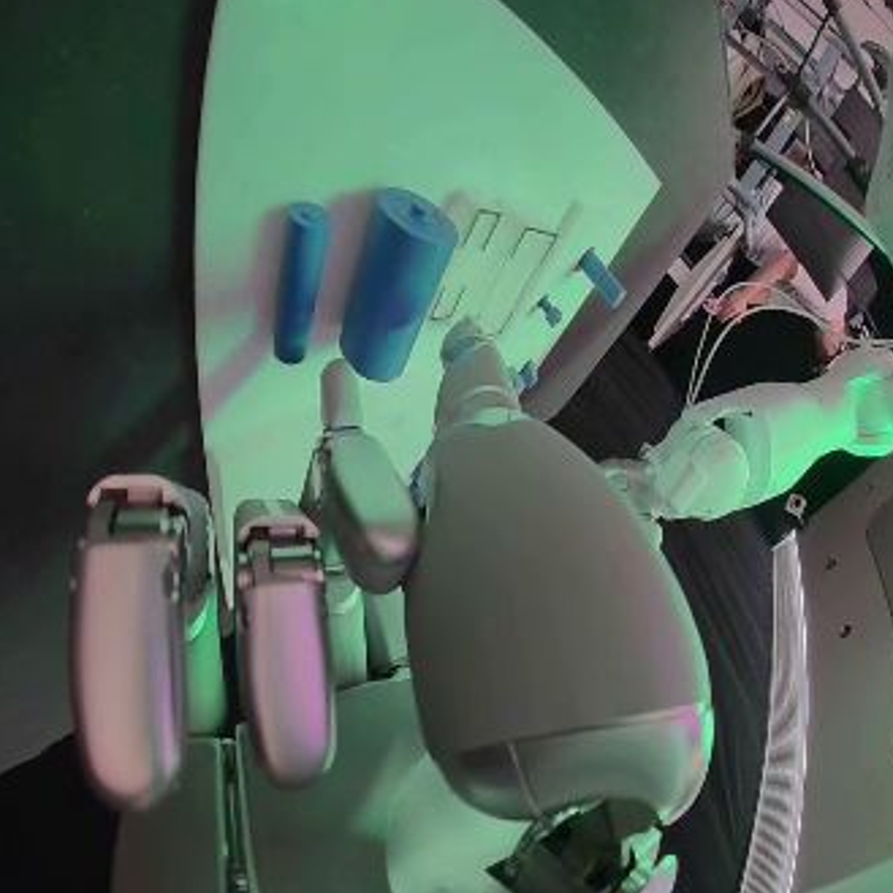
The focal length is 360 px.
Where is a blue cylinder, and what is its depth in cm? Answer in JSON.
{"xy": [405, 245], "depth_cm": 11.6}
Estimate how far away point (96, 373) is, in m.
0.093
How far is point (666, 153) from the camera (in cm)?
24.3
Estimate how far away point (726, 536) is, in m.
1.655
